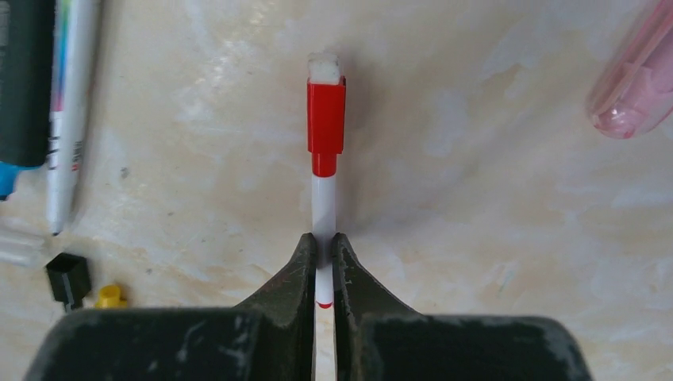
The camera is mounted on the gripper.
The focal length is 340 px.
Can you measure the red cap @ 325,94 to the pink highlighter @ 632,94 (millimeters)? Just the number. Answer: 98
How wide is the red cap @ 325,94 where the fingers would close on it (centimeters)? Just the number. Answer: 1.1
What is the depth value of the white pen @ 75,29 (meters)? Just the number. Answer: 0.111
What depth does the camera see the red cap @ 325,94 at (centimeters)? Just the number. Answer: 10.5
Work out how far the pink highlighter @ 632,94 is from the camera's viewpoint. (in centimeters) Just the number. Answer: 10.9
